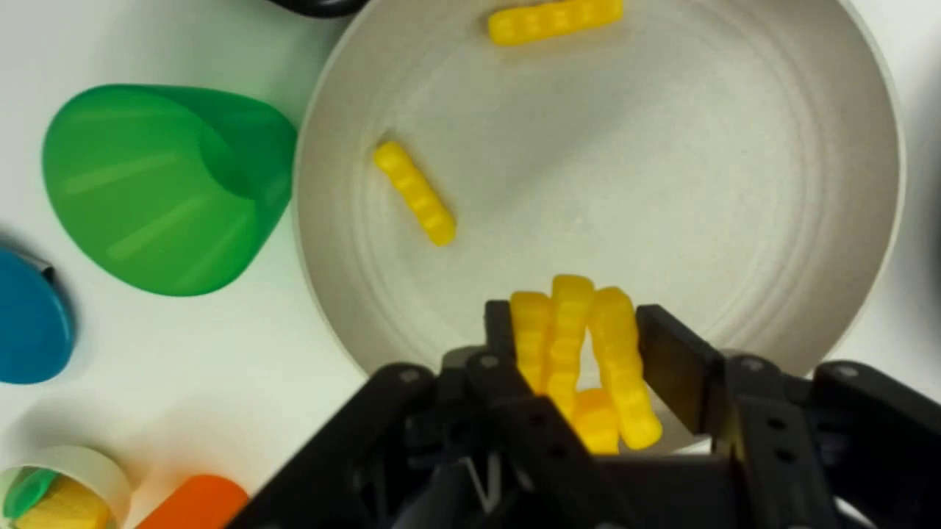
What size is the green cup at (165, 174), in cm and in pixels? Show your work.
Actual size: about 7.8 cm
Opposite edges: (154, 292), (175, 86)
Apparent size = sqrt((175 - 154)^2 + (292 - 86)^2) = 207 px
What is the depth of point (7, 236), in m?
0.29
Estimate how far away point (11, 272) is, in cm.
29.2
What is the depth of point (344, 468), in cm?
9.2
